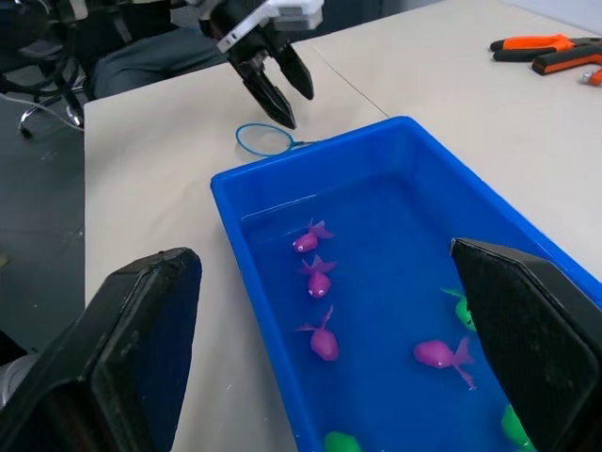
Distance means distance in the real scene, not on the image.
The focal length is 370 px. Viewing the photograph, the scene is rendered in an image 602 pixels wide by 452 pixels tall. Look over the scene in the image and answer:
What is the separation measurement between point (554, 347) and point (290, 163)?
278 mm

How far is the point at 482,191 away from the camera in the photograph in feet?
0.892

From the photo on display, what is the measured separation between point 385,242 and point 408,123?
108mm

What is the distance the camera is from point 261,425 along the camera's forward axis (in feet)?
0.816

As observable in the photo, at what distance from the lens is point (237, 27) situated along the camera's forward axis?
0.344m

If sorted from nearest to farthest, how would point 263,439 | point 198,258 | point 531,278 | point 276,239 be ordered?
point 531,278 → point 198,258 → point 263,439 → point 276,239

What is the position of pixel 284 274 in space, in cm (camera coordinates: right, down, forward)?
(-1.4, 4.4, 31.5)

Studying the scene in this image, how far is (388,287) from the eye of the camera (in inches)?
11.91

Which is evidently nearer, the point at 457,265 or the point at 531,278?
the point at 531,278

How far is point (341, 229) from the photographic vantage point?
1.148 feet

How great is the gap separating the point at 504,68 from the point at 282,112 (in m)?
0.387

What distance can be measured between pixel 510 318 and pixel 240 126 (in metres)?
0.470

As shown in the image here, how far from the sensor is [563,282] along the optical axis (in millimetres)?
66

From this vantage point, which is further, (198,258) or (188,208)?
(188,208)

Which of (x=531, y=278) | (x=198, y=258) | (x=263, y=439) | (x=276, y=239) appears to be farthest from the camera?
(x=276, y=239)

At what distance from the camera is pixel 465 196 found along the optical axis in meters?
0.291

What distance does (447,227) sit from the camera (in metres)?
0.327

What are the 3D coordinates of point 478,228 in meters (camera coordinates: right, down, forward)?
(0.137, 0.004, 0.282)

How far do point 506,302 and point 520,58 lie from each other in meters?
0.620

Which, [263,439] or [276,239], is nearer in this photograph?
[263,439]

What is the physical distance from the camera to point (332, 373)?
25.5 centimetres

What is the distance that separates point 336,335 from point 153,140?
390mm

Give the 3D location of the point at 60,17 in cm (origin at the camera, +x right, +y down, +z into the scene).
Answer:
(-21.7, -18.6, 33.0)
